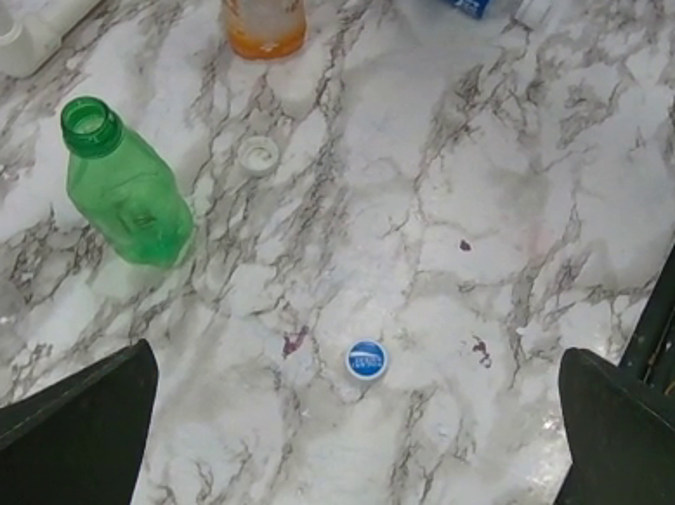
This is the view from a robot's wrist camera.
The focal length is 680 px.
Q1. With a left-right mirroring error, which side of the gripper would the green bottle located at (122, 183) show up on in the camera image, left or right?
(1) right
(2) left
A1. 1

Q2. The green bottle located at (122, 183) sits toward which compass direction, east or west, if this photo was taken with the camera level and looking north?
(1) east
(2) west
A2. 2

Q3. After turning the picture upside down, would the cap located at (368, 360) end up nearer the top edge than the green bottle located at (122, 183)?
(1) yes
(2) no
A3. 1

